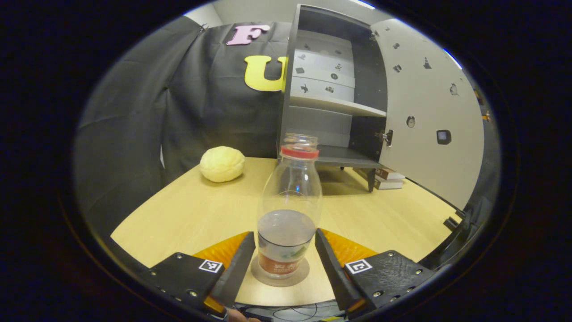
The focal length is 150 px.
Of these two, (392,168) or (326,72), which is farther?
(326,72)

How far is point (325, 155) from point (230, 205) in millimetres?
355

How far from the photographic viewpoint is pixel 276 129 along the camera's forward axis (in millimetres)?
786

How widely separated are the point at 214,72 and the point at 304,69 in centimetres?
54.5

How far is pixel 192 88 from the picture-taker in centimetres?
62.9

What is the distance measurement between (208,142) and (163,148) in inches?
14.24

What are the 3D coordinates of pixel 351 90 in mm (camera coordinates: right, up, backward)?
(352, 442, -610)

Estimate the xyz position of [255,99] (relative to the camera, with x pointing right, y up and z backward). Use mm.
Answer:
(-168, 406, -718)

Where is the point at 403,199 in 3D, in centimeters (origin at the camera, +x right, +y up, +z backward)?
(50.1, -17.3, -43.2)

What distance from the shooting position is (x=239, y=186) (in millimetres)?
488

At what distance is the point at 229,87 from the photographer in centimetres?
67.5

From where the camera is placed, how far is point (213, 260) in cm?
7.5

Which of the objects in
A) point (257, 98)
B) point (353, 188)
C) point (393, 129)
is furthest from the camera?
point (257, 98)

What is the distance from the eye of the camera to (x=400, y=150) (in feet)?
1.102

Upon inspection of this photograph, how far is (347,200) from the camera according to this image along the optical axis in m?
0.437

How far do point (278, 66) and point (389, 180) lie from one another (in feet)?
3.040

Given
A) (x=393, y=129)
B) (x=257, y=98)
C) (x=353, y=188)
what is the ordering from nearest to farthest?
(x=393, y=129)
(x=353, y=188)
(x=257, y=98)

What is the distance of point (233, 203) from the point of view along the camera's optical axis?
38.5cm

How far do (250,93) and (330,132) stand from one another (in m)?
0.501

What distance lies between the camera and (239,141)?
2.587 ft

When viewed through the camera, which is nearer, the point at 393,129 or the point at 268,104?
the point at 393,129

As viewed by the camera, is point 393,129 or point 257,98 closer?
point 393,129

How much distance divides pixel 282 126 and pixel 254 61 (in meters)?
0.672
